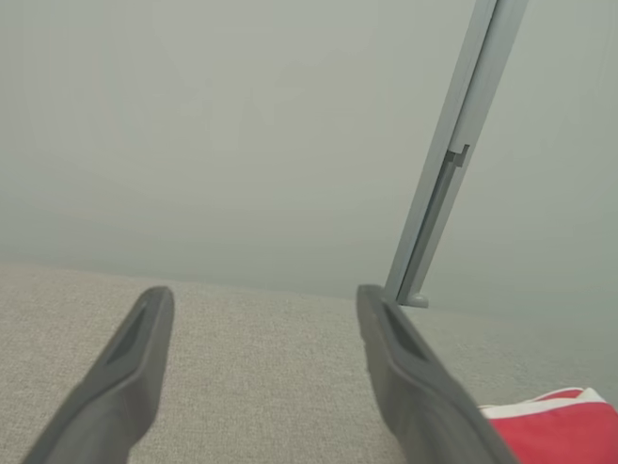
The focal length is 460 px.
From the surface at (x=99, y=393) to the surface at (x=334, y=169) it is 61.7 centimeters.
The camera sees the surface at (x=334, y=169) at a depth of 67.3 centimeters.
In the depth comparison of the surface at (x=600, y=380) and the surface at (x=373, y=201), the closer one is the surface at (x=600, y=380).
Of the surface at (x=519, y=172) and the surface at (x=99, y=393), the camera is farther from the surface at (x=519, y=172).
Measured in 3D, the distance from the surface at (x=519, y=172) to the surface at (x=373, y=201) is 23.2 centimeters.
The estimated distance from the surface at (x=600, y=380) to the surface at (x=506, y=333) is 8.3 centimeters.
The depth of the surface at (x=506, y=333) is 45.9 centimeters.
